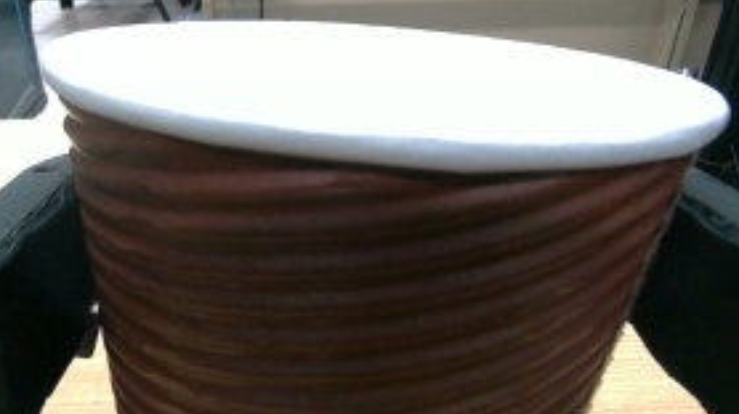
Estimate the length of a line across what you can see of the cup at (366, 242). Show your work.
True span ≈ 6.5 cm
Endpoints: (89, 242), (657, 242)
Apparent span = 657 − 89 = 568 px
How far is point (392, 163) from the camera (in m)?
0.049
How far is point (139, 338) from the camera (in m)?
0.067
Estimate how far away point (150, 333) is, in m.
0.065
